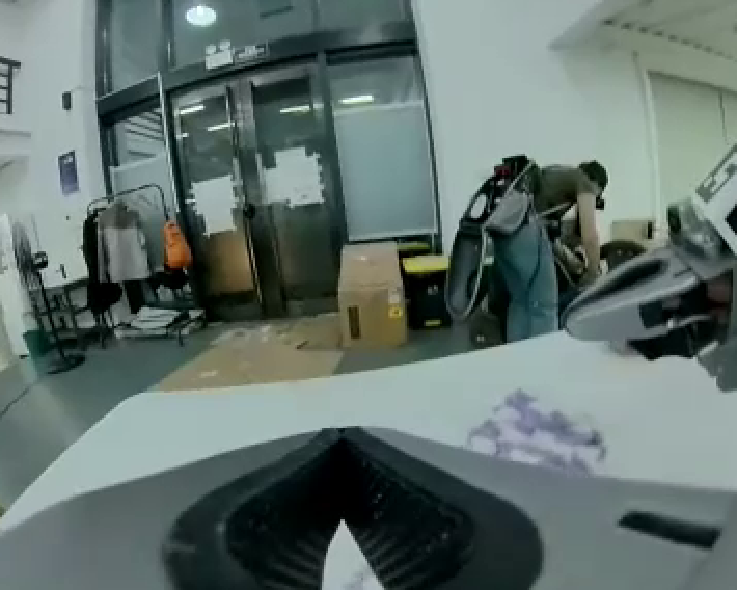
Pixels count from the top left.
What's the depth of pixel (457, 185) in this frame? Around 108.3 in.
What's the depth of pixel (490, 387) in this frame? Around 19.9 in.
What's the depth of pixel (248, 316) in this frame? Around 131.9 in.
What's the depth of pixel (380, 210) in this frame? Around 121.2 in.
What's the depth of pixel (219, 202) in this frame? Around 117.1 in.
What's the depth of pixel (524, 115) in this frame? Around 100.2 in.
